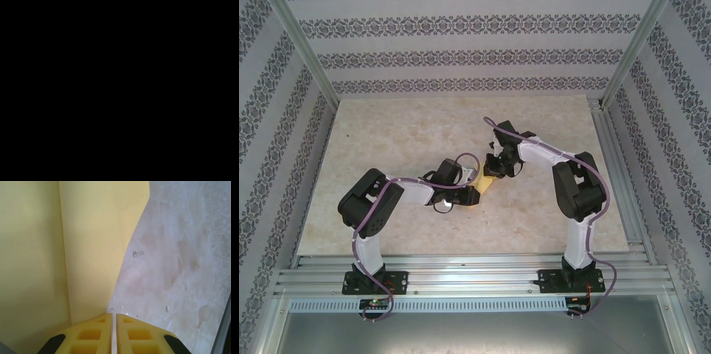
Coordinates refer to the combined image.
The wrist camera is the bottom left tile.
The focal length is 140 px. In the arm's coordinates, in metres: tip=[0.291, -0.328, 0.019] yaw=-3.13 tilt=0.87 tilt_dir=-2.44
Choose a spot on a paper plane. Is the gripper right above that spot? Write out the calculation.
Paper plane: pixel (90, 246)
Going straight down, the gripper lands at: (108, 318)
Offset right in the picture: about -0.016 m
Offset up in the picture: about 0.048 m
Picture right, in the arm's axes = (cos(yaw), sin(yaw)) = (cos(-3.13), sin(-3.13)) = (-1.000, -0.012)
Picture up, in the arm's axes = (-sin(yaw), cos(yaw)) = (0.012, -1.000)
Move = offset right * picture right + offset up * picture up = -0.016 * (-1.000, -0.012) + 0.048 * (0.012, -1.000) = (0.017, -0.048) m
Target = tip + move = (0.291, -0.328) + (0.017, -0.048) = (0.308, -0.376) m
Distance to move = sqrt(0.017^2 + (-0.048)^2) = 0.051 m
Lined up (within 0.02 m)? 0.051 >= 0.02, so no
